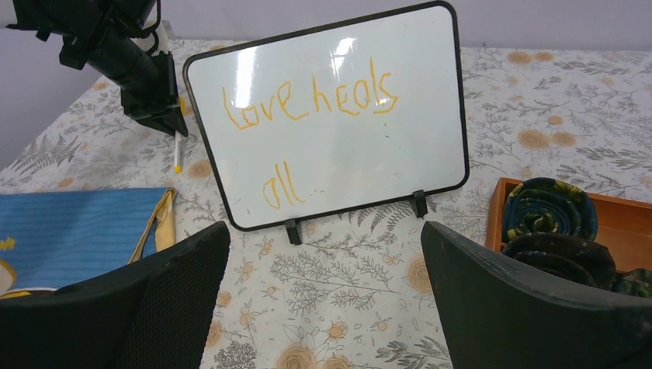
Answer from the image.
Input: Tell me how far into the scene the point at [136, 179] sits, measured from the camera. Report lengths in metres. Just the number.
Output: 0.534
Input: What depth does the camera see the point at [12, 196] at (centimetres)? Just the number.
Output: 53.3
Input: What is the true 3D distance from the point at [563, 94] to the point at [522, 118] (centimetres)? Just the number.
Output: 8.9
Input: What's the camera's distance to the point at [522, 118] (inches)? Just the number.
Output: 19.8
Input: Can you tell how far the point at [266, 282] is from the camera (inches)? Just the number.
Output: 15.7
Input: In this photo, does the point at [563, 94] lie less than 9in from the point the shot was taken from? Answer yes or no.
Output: no
